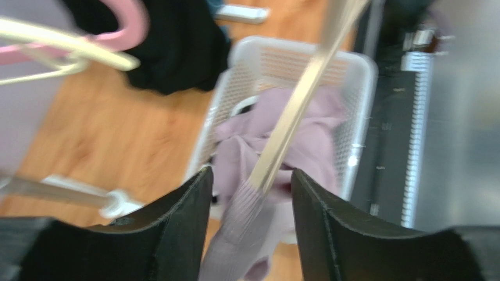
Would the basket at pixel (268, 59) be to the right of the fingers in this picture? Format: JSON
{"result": true}

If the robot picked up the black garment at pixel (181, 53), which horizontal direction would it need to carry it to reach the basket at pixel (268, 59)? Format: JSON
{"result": "right"}

